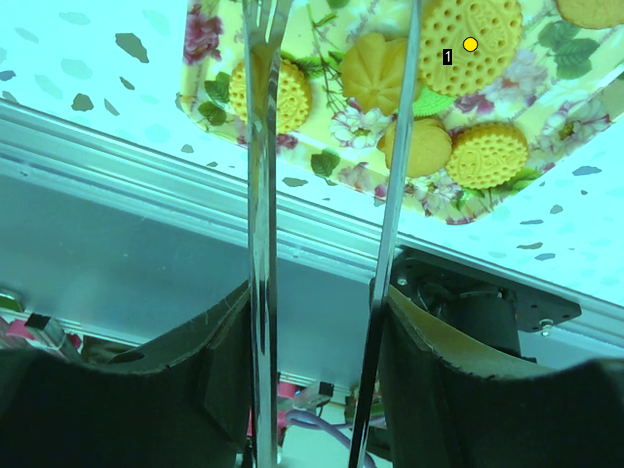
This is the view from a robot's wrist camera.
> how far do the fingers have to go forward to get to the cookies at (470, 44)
About 8.9 cm
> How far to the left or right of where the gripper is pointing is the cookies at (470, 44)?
6.7 cm to the right
